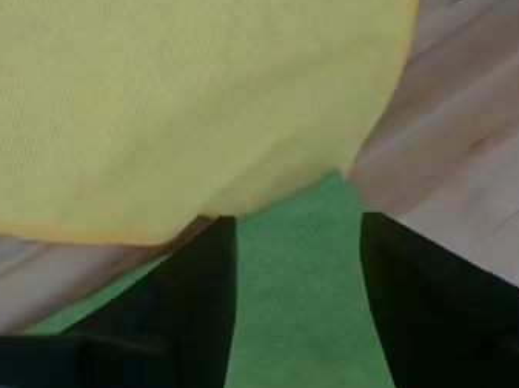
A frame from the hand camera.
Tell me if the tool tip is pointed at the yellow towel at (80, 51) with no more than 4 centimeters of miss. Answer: No.
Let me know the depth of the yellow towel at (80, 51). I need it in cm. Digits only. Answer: 24
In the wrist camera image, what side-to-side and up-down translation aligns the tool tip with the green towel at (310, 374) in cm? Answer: right: 2, down: 16
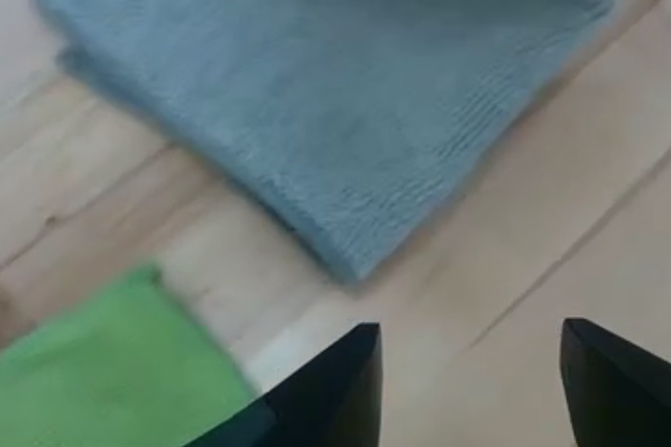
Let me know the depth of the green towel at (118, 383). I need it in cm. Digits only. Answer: 18
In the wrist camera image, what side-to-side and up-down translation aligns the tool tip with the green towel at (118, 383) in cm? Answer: left: 10, down: 4
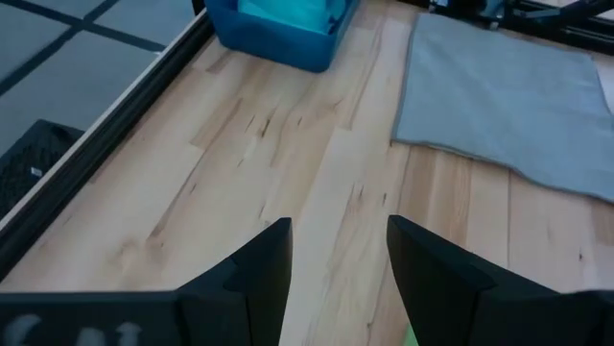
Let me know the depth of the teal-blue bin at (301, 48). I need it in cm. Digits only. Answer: 41
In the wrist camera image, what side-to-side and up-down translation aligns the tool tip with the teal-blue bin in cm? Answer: left: 2, up: 7
